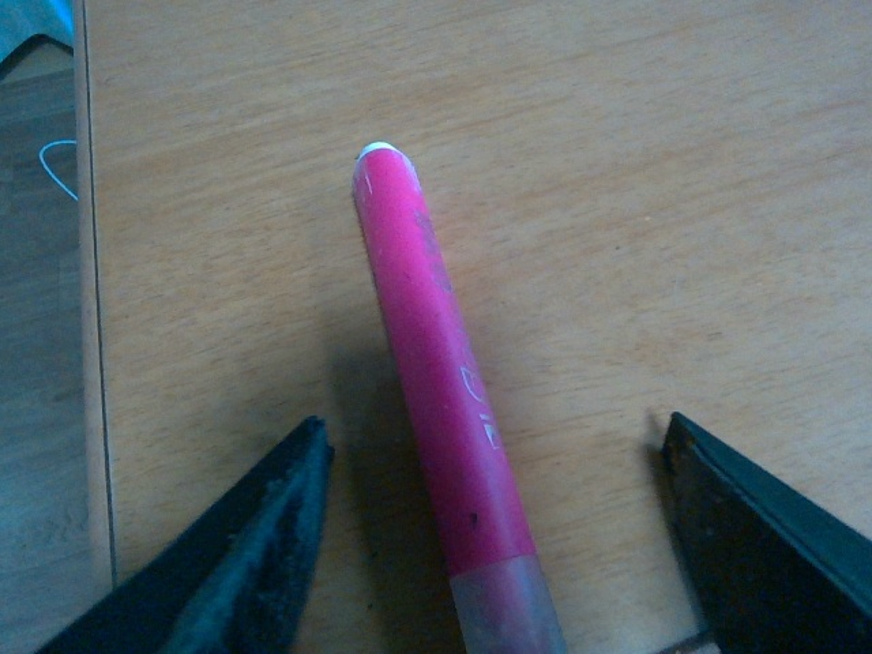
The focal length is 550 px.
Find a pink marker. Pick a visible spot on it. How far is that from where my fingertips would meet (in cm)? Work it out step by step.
Where the fingertips would meet: pixel (490, 433), depth ≈ 10.2 cm
Pink marker: pixel (507, 613), depth ≈ 8.3 cm
Ahead = object depth - fingertip depth = 8.3 - 10.2 = -1.9 cm
Right of the fingertips ≈ 0.1 cm
Down from the fingertips ≈ 2.4 cm
Distance = sqrt(ahead^2 + right^2 + down^2) = sqrt((-1.9)^2 + 0.1^2 + 2.4^2) = 3.1 cm
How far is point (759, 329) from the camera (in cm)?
12.0
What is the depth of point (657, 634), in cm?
9.3
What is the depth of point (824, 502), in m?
0.10
